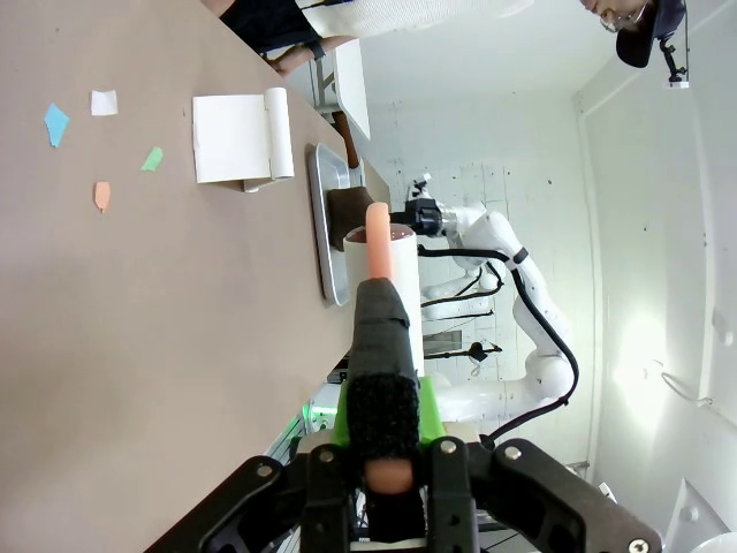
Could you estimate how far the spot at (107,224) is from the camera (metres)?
0.3 m
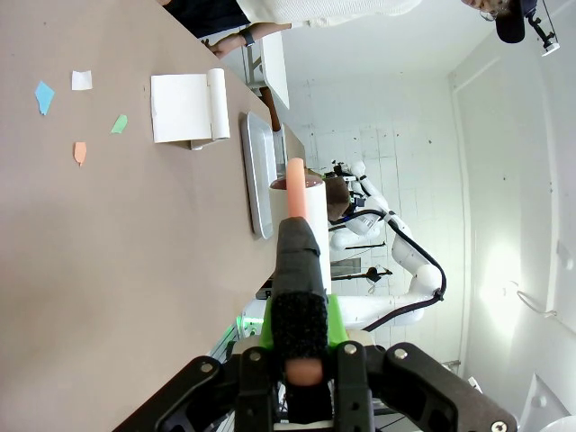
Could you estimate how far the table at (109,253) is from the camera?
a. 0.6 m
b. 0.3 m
b
